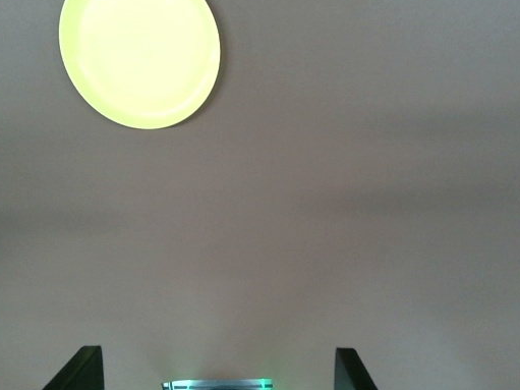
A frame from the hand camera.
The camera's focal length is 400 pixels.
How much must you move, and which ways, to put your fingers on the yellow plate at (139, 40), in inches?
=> Move the gripper 4.6 inches left, 9.0 inches up and 12.9 inches forward.
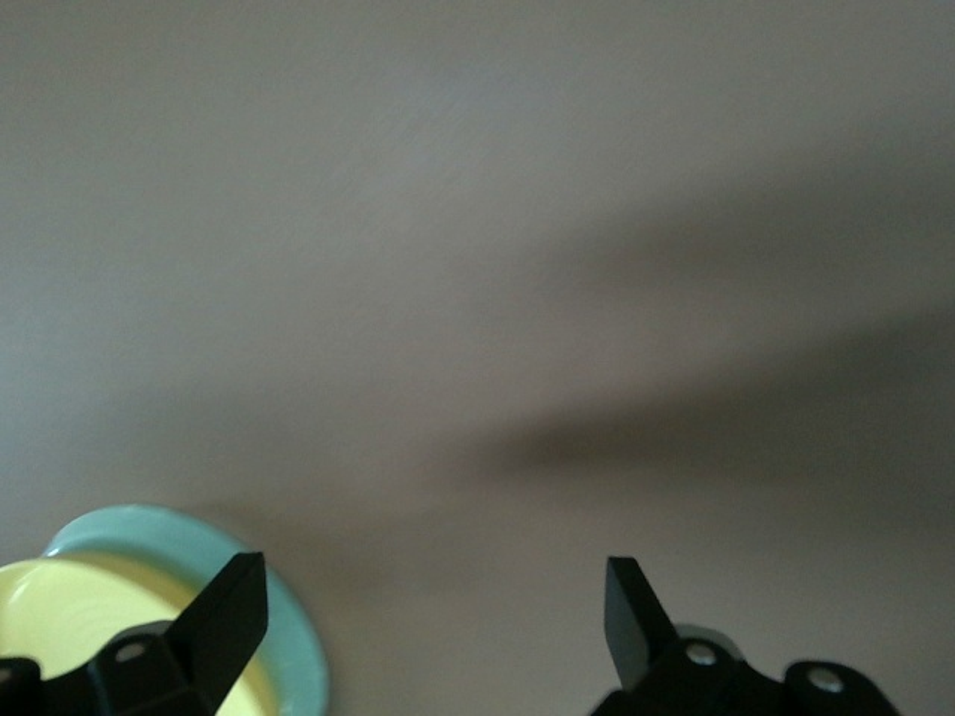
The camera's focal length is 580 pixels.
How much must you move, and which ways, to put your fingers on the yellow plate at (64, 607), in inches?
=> Move the gripper 7.5 inches left, 2.9 inches down and 4.3 inches forward.
